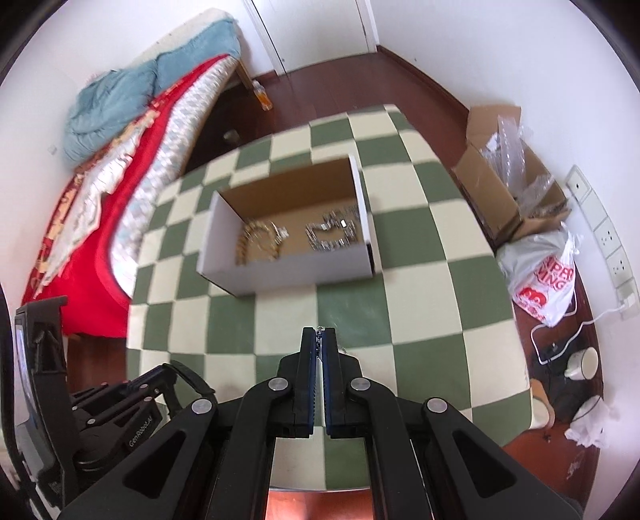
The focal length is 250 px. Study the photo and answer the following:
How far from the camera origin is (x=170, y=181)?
0.56 metres

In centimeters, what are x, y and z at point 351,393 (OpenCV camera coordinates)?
(1.1, 4.0, 7.4)

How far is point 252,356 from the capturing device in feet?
0.85

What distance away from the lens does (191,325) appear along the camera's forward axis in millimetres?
301

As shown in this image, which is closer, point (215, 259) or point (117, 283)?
point (215, 259)

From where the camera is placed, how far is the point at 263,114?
1347 mm

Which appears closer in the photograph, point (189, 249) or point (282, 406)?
point (282, 406)

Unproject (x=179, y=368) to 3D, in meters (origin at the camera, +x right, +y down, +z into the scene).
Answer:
(-0.118, 0.082, 0.174)

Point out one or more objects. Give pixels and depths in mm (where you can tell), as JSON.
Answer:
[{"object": "thin silver chain bracelet", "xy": [319, 338]}, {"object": "open white cardboard box", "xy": [296, 274], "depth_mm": 249}, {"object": "white-and-red bag", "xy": [548, 275]}, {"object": "power strip", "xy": [603, 228]}]

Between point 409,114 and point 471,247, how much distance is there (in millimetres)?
1122

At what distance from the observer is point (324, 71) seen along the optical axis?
1469mm

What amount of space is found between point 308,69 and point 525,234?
2.05m

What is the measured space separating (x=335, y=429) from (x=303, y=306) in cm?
20.7

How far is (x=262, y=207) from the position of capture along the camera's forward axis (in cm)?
32.0

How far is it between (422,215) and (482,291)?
0.375 feet

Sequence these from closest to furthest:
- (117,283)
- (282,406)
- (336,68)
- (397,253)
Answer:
1. (282,406)
2. (397,253)
3. (117,283)
4. (336,68)

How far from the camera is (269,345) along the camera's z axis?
26.1cm

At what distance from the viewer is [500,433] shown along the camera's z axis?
0.15 m
